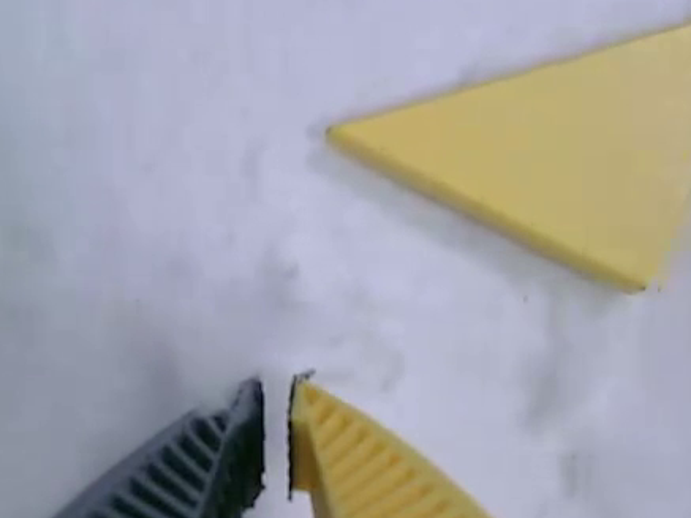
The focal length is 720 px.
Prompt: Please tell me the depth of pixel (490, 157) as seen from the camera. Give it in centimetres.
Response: around 13.3 centimetres

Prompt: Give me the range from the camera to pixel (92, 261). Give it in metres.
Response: around 0.133 metres

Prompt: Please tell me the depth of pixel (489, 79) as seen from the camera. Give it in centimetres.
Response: around 13.9 centimetres

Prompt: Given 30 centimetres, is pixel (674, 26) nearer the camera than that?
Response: yes

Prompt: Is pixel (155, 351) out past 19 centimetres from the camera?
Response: no

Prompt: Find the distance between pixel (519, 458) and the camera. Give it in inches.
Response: around 5.3 inches

